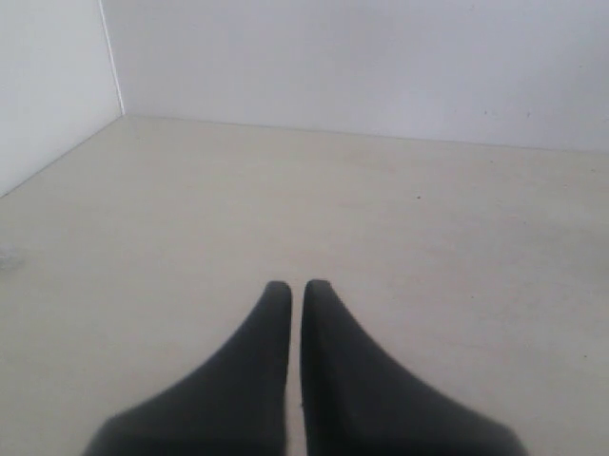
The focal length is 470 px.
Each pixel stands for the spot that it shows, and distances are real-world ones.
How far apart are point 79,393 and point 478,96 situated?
571mm

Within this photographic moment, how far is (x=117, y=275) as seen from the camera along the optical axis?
1.441ft

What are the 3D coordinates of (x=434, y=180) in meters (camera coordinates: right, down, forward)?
(0.161, -0.032, 0.572)

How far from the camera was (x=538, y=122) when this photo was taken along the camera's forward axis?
25.03 inches

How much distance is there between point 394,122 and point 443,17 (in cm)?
15.2

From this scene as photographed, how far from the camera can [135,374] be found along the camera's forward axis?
13.45 inches

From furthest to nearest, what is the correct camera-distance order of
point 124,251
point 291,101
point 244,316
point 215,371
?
point 291,101 → point 124,251 → point 244,316 → point 215,371

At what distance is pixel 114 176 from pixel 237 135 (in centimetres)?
19.2

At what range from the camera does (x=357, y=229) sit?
1.602 ft

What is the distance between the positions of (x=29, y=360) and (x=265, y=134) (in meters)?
0.453

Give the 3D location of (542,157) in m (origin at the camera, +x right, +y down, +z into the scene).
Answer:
(0.314, -0.065, 0.617)

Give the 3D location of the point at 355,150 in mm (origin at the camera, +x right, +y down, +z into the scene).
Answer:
(74, -79, 659)

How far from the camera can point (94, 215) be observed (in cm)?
53.1

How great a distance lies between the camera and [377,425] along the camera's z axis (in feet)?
0.184

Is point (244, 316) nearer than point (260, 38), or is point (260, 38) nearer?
point (244, 316)

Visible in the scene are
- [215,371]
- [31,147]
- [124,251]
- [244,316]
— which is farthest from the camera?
[31,147]

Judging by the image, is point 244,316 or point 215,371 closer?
point 215,371

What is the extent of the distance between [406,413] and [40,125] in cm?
67.5

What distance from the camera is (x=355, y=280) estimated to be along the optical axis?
1.378 feet

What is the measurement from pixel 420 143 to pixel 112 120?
488 millimetres

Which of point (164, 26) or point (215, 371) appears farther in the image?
point (164, 26)

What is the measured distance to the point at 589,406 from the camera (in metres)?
0.306

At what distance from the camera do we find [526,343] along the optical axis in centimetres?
35.2
